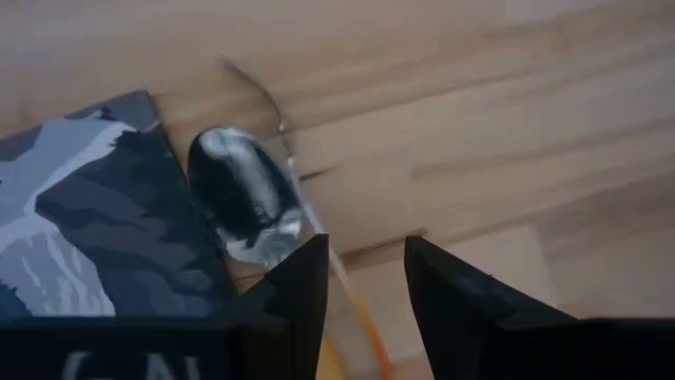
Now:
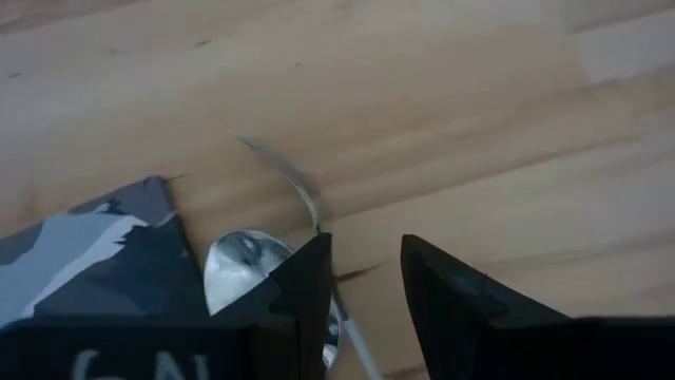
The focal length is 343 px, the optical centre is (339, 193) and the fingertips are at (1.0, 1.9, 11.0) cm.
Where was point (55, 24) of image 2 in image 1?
out of view
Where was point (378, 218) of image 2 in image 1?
[334, 131]
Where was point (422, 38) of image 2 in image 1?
out of view
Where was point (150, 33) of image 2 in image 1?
out of view
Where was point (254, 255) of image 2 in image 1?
[229, 147]
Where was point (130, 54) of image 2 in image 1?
out of view
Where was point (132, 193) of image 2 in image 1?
[122, 103]
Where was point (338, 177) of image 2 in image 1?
[301, 97]
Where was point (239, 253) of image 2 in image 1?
[217, 146]
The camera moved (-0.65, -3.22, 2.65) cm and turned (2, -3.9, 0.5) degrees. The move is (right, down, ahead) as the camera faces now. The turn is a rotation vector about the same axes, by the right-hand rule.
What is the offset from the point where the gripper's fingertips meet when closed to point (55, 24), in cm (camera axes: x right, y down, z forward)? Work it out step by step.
Match in image 1: out of view, so can't triangulate
Depth ≈ 13.6 cm
Right of the camera ≈ -11.4 cm
Down from the camera ≈ -6.8 cm
Offset = (right, down, depth) - fingertips = (-11.4, -6.8, 13.6) - (1.0, 1.9, 11.0) = (-12.4, -8.7, 2.6) cm
Would the fingertips close on that exact spot? no
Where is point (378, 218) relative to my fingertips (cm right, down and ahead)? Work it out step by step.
Match in image 1: (334, 131)
Lens distortion: small
Corrected for the turn = (334, 131) rotated by (-2, 3.9, -0.5) degrees = (357, 143)
Parallax in y = 143 - 218 = -75 px
Pixels from centre = 143 - 193 = -50 px
Depth = (focal length * move down - pixels from centre * move ahead) / parallax = (343 * (-3.22) - (-50) * 2.65) / (-75) = (-1104.46 - (-132.5)) / (-75) = -971.96 / (-75) = 13.0 cm
Right of the camera = (x - centre x) * depth / focal length = (378 - 339) * 13.0 / 343 = 1.5 cm
Down from the camera = (y - centre y) * depth / focal length = (218 - 193) * 13.0 / 343 = 0.9 cm
Offset = (right, down, depth) - fingertips = (1.5, 0.9, 13.0) - (1.0, 1.9, 11.0) = (0.5, -1.0, 2.0) cm
Would the fingertips close on that exact spot? no
